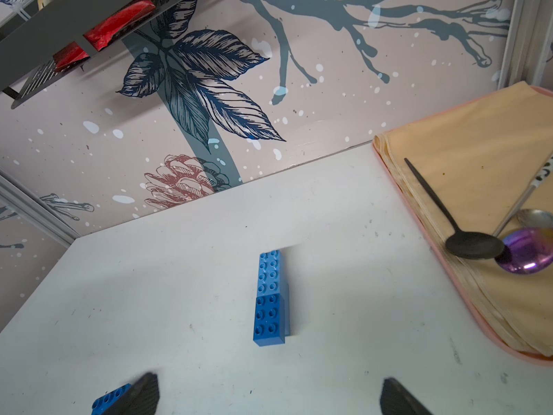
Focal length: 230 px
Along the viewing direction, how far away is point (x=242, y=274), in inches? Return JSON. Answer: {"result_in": 13.4}
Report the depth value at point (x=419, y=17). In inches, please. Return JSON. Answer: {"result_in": 14.3}
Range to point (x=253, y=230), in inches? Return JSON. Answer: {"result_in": 15.1}
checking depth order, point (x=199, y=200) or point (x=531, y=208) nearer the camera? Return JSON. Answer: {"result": "point (x=531, y=208)"}
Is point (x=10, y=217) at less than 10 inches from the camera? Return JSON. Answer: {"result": false}
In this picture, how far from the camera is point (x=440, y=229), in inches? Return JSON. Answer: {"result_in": 10.8}
